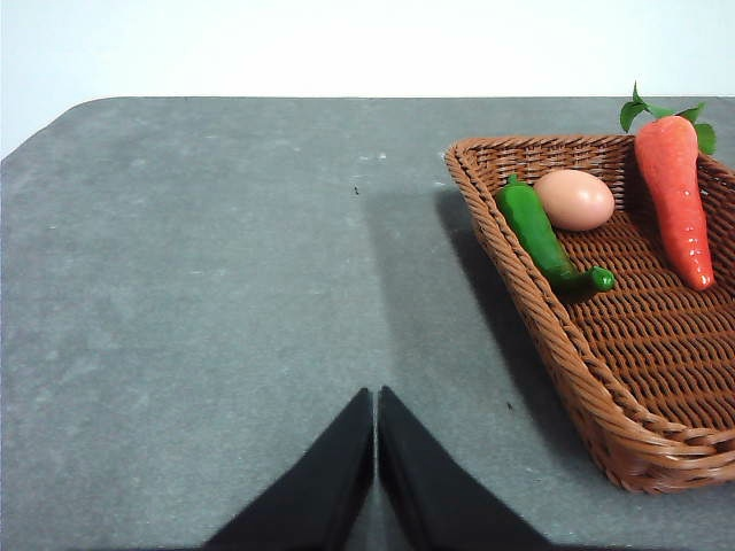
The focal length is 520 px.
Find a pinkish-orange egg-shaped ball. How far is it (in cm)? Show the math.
Position in the image: (574, 199)
Endpoints: (562, 169), (592, 229)
Size in pixels = sqrt((592 - 562)^2 + (229 - 169)^2) = 67 px
True size ≈ 4.8 cm
Depth = focal length * true size / size in pixels = 520 * 4.8 / 67 = 37.3 cm
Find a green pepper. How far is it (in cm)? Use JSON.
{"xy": [540, 233], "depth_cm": 33.5}
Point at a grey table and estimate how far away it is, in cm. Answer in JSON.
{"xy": [208, 288], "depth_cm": 34.1}
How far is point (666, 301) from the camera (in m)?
0.32
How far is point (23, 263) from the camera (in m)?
0.36
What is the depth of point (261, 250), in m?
0.38
